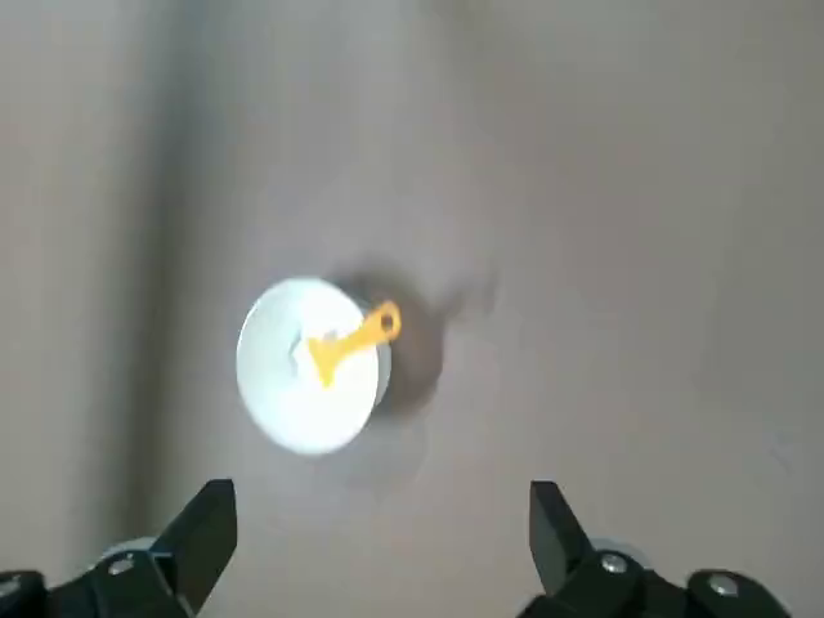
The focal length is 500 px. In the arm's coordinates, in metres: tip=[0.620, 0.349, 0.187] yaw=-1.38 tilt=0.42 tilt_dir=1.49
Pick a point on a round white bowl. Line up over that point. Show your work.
Round white bowl: at (277, 394)
Going straight down, the gripper lands at: (514, 391)
Offset right in the picture: about -0.178 m
Offset up in the picture: about -0.010 m
Picture right, in the arm's axes = (cos(yaw), sin(yaw)) = (cos(-1.38), sin(-1.38)) = (0.190, -0.982)
Picture up, in the arm's axes = (-sin(yaw), cos(yaw)) = (0.982, 0.190)
Move = offset right * picture right + offset up * picture up = -0.178 * (0.190, -0.982) + (-0.010) * (0.982, 0.190) = (-0.044, 0.173) m
Goal = tip + move = (0.620, 0.349) + (-0.044, 0.173) = (0.576, 0.522) m
Length of the move = sqrt((-0.044)^2 + 0.173^2) = 0.179 m
Lined up before moving (within 0.02 m)? 0.179 >= 0.02, so no
